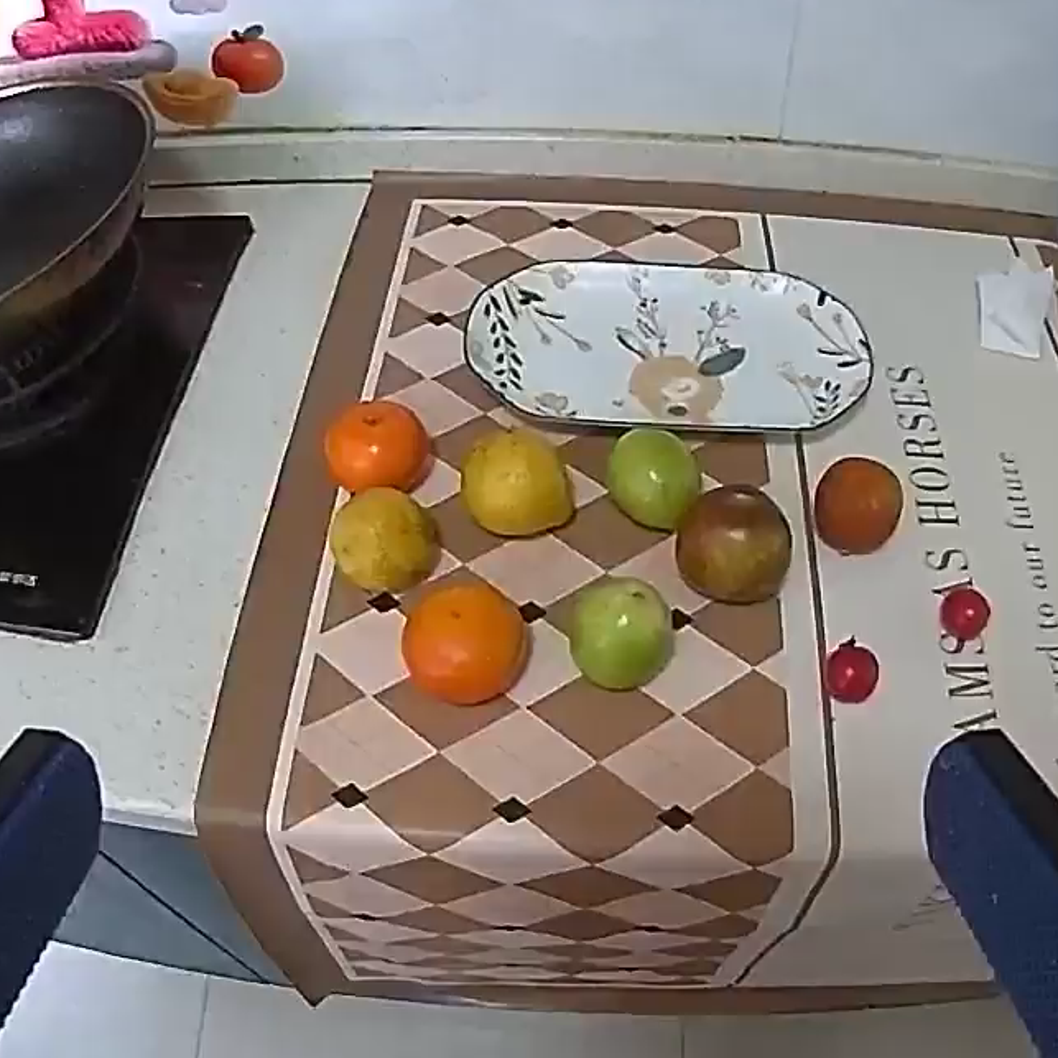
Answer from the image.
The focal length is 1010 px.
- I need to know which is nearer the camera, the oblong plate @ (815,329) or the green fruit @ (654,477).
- The green fruit.
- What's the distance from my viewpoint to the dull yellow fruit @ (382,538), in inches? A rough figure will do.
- Approximately 21in.
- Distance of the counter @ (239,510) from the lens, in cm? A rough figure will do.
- Approximately 60cm.
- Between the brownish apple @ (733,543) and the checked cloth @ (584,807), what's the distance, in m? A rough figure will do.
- Approximately 0.16m.
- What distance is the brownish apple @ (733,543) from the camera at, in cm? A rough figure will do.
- Approximately 54cm.
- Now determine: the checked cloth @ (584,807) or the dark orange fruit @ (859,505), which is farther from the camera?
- The dark orange fruit.
